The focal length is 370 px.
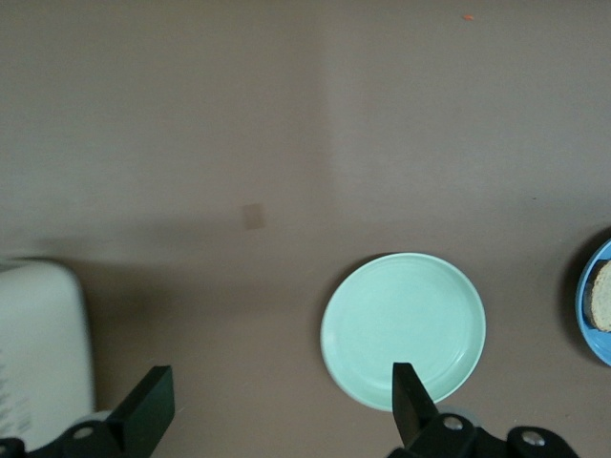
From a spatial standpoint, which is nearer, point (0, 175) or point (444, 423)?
point (444, 423)

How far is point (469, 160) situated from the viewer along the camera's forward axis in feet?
1.467

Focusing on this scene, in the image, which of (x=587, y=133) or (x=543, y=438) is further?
(x=587, y=133)

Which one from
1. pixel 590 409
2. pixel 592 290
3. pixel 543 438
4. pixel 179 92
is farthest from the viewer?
pixel 590 409

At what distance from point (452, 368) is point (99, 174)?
49.1cm

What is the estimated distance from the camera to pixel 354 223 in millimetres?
452

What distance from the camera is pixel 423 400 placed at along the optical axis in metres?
0.118

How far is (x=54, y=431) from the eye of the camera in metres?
0.374

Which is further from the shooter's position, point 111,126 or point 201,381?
point 201,381

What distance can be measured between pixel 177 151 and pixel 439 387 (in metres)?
0.433

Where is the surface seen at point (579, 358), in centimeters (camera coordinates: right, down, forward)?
(35.7, 16.5, 48.3)

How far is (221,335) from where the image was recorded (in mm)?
463

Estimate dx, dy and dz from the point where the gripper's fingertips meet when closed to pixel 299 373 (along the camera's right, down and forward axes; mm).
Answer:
(-1, 118, 309)

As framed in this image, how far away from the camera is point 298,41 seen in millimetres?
424

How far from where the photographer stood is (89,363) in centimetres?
44.0

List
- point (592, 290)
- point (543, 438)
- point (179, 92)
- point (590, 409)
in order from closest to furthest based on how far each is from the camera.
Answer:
point (543, 438) < point (179, 92) < point (592, 290) < point (590, 409)

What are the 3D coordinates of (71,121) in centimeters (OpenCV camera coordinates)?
(-27.5, -13.0, 42.5)

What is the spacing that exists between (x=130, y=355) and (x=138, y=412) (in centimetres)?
39.5

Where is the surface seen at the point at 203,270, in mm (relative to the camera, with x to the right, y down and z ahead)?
(-128, 46, 453)

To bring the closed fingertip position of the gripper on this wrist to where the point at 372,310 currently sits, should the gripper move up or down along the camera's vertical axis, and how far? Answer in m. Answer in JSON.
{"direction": "down", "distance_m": 0.034}

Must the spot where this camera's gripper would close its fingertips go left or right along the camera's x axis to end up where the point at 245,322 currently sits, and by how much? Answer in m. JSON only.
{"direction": "left", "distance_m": 0.068}

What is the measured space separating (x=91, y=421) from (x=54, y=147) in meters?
0.424

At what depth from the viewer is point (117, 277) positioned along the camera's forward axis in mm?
450

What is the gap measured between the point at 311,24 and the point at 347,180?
183 mm

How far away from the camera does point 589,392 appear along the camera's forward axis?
19.25 inches

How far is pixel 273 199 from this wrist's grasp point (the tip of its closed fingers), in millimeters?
300

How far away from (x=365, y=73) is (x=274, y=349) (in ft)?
1.159
